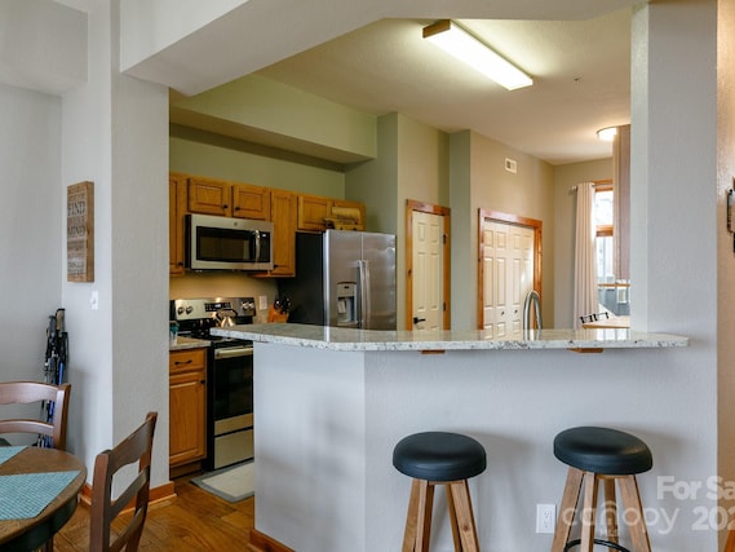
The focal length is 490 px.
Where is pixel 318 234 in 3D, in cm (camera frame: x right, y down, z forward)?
(-40, -34, 404)

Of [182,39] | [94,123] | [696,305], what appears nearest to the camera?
[696,305]

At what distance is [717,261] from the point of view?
6.43 feet

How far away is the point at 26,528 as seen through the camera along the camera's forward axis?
114 cm

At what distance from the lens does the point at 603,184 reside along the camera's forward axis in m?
6.28

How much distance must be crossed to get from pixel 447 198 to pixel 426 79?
1666 mm

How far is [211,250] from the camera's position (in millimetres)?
3609

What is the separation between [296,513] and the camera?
7.24 ft

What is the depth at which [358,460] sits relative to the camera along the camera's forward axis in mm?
1973

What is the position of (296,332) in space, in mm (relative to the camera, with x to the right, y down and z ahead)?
(-302, 242, 2102)

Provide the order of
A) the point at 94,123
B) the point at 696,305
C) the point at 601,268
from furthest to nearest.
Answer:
the point at 601,268 > the point at 94,123 > the point at 696,305

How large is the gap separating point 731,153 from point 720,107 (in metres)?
0.41

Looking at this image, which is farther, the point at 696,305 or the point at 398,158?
the point at 398,158

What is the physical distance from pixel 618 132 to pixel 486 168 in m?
1.46

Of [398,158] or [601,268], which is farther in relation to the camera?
[601,268]

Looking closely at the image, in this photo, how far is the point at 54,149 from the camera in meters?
3.08

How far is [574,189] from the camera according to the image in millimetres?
6508

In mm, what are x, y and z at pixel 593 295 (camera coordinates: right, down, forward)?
(2863, 245, 6167)

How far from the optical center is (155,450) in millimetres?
2861

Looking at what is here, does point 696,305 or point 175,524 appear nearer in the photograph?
point 696,305

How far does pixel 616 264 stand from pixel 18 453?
3.81 m

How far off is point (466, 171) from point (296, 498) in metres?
3.85

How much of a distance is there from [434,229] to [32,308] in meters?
3.49
